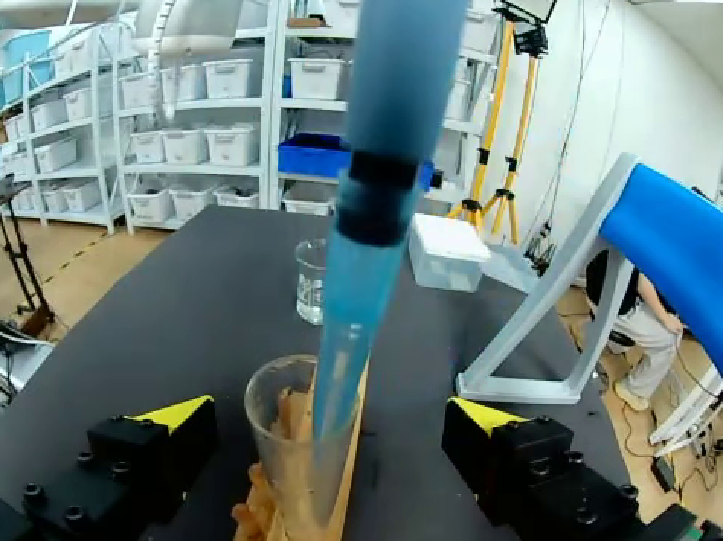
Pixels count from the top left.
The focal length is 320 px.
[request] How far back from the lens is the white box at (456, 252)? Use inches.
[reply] Around 17.5 in.
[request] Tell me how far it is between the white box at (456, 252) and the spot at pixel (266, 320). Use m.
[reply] Around 0.274 m.
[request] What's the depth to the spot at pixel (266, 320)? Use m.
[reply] Around 0.366 m.
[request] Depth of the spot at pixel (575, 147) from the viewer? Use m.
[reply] Around 1.932 m.
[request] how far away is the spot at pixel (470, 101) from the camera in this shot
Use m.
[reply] Around 1.830 m.
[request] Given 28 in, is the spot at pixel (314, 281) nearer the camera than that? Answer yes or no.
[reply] Yes.
